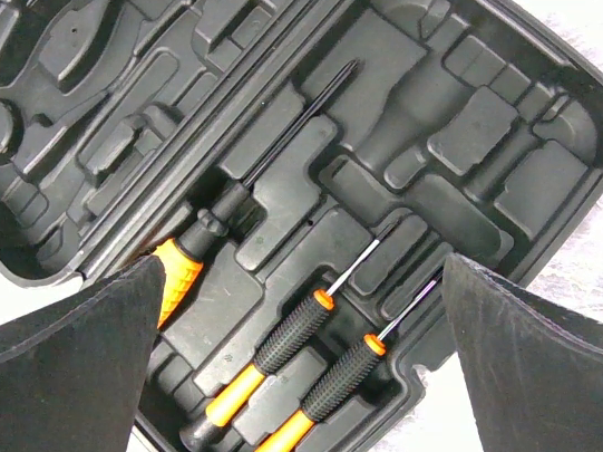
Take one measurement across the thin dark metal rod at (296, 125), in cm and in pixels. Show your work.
True span ≈ 8.1 cm
Endpoints: (243, 185), (358, 59)
Apparent span = √((358 − 243)² + (185 − 59)²) = 171 px
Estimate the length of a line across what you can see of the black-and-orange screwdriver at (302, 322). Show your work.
True span ≈ 14.1 cm
Endpoints: (188, 448), (397, 219)
Apparent span = √((397 − 188)² + (448 − 219)²) = 310 px
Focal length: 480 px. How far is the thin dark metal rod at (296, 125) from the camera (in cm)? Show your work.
Depth = focal length × true span / apparent span = 480 × 8.1 / 171 = 22.7 cm
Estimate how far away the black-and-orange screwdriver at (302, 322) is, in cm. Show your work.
Depth = focal length × true span / apparent span = 480 × 14.1 / 310 = 21.8 cm
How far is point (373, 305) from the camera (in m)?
0.22
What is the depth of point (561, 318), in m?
0.09
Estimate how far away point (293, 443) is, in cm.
21.3
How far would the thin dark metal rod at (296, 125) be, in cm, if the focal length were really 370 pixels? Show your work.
Depth = focal length × true span / apparent span = 370 × 8.1 / 171 = 17.5 cm
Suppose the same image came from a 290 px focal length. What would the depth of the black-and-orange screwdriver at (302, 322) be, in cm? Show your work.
Depth = focal length × true span / apparent span = 290 × 14.1 / 310 = 13.2 cm
